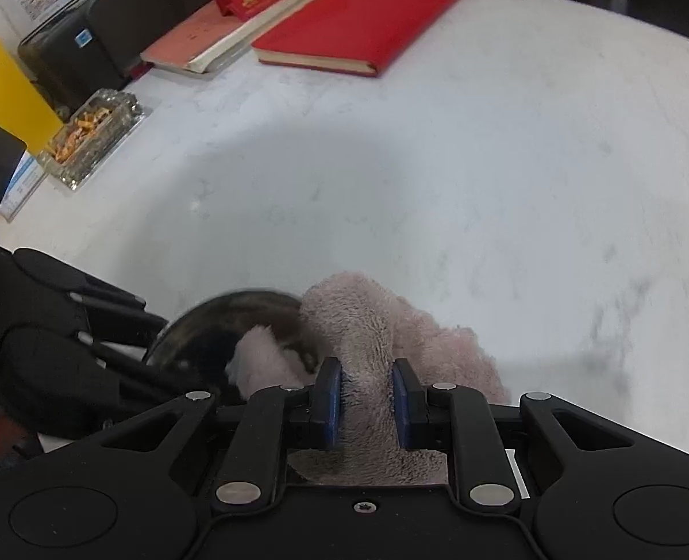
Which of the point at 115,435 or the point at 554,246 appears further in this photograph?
the point at 554,246

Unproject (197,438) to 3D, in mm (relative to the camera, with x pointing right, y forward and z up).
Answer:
(-29, 78, -32)

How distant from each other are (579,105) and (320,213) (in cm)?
22.6

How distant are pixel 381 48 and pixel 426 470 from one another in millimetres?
367

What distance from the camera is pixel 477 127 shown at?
30.2 centimetres

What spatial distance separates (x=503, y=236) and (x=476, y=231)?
0.057 feet

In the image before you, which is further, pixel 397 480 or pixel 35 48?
pixel 35 48

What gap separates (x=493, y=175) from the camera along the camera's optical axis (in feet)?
0.91

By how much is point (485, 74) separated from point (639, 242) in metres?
0.20

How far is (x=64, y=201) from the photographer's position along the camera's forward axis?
0.44 m

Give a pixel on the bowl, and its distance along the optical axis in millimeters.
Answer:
(219, 328), 201 millimeters

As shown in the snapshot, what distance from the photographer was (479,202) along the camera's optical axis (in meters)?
0.27

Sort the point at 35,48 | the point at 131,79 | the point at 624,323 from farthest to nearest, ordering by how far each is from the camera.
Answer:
1. the point at 131,79
2. the point at 35,48
3. the point at 624,323

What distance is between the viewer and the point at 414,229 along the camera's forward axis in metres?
0.27

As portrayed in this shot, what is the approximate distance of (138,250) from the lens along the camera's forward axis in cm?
34.4

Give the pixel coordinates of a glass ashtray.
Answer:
(92,136)

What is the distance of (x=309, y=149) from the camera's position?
341 millimetres

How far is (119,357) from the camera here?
0.16 metres

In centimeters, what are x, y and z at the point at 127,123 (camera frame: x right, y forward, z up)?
(-27.1, 45.7, 19.2)
